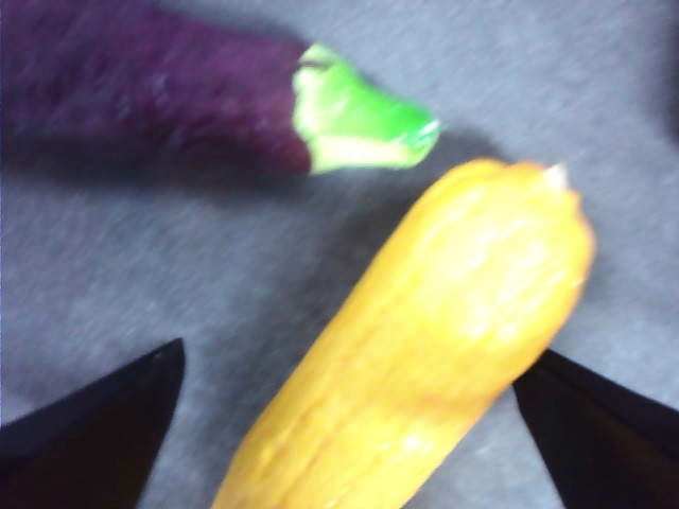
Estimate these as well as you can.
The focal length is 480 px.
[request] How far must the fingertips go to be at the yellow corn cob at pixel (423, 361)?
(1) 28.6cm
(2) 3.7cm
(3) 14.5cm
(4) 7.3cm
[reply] 2
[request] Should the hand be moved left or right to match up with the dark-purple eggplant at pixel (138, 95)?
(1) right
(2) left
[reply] 2
